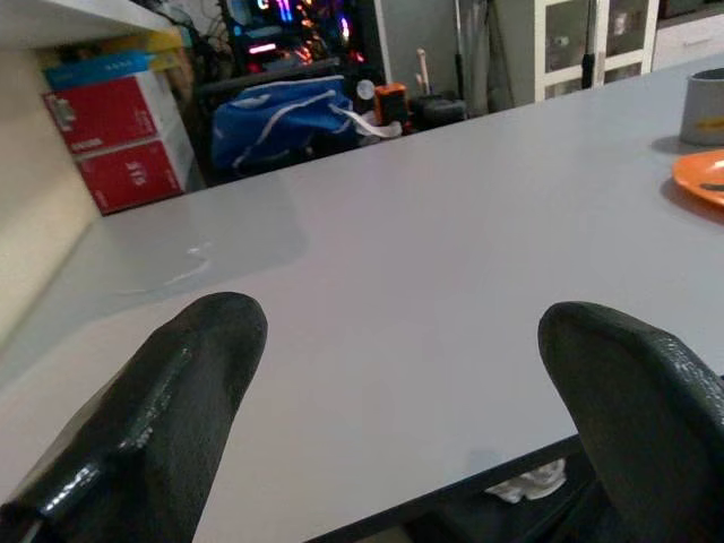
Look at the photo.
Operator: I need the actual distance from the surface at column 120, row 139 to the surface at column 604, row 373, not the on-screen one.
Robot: 87cm
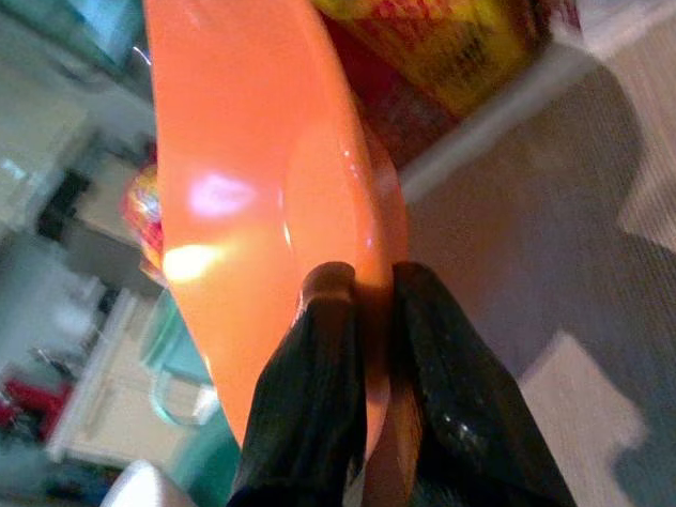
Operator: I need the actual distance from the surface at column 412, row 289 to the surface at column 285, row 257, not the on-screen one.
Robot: 17cm
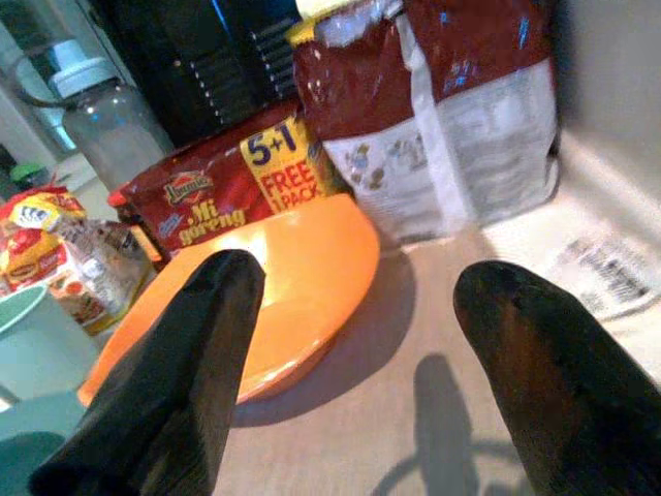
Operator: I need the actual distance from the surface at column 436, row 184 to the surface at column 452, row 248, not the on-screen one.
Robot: 5cm
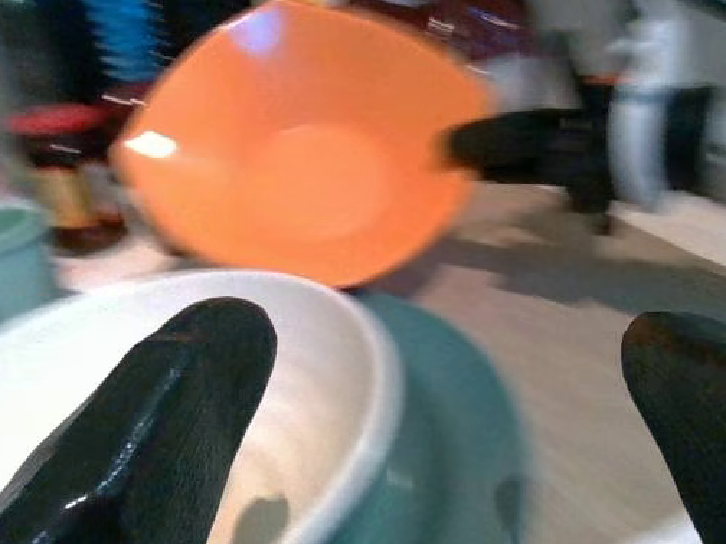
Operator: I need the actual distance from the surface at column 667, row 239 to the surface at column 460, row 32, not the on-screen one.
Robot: 24cm
